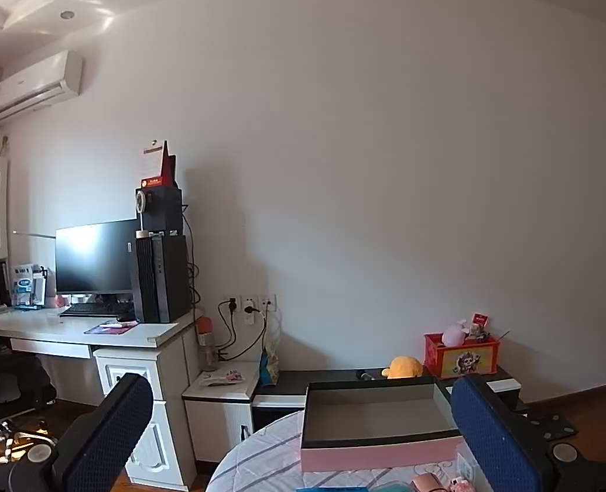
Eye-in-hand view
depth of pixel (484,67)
Around 1.65 meters.
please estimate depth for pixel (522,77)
The camera is 1.64 meters from pixel (522,77).
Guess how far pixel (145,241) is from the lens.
Pixel (145,241) sits about 1.40 meters away.
